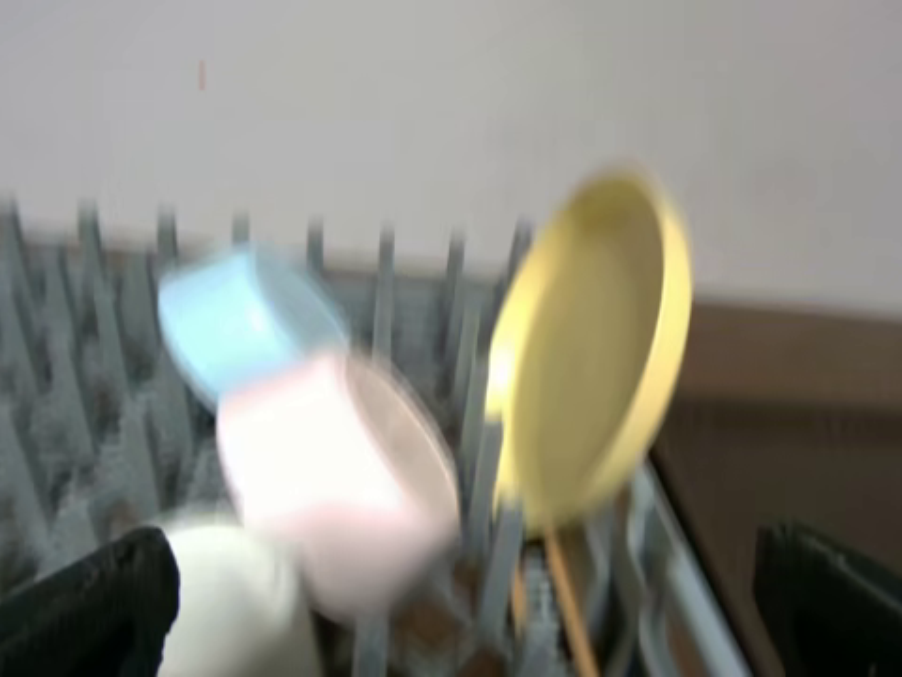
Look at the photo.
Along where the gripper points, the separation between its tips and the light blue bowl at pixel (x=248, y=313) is 0.205m.
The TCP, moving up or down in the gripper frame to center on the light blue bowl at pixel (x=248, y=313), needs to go 0.049m down.
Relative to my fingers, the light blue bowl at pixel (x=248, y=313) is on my left.
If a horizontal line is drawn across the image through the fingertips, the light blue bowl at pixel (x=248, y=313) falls above it.
